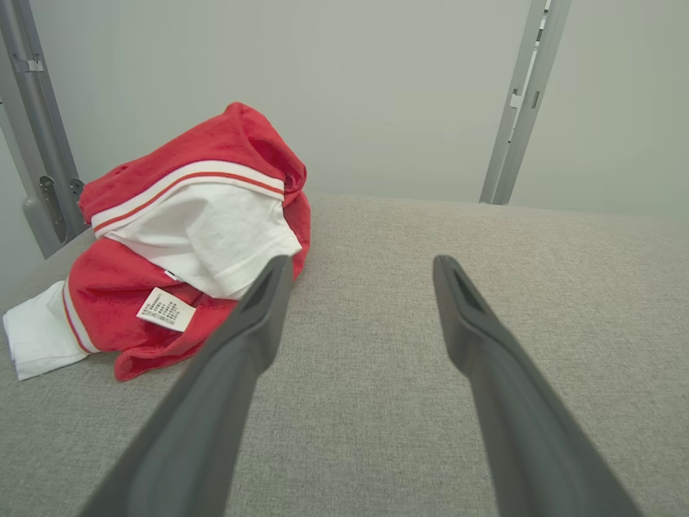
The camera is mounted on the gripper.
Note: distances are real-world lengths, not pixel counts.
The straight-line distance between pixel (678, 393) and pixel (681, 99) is 780 millimeters.
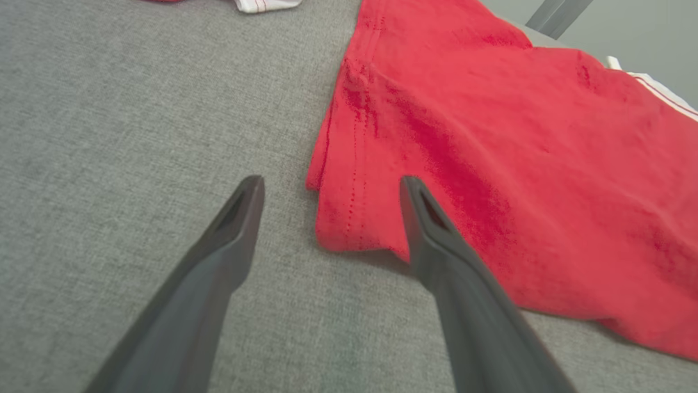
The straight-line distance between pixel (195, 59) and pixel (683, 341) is 271 millimeters.
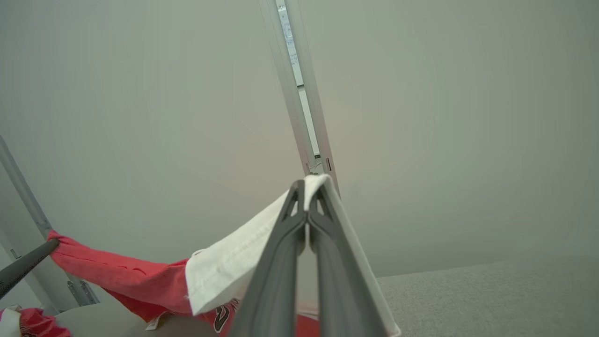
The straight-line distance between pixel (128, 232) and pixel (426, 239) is 906 millimeters.
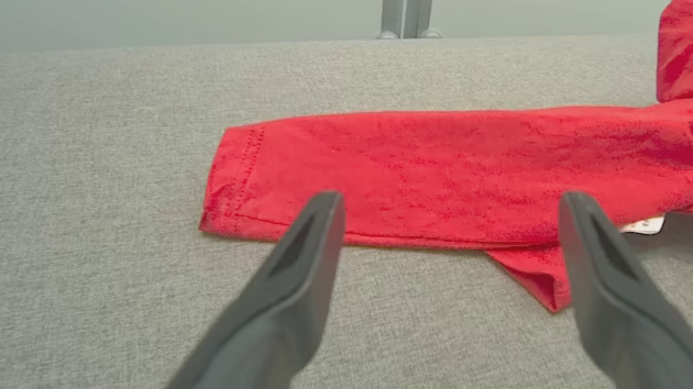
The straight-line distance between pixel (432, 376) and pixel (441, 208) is 79 millimeters.
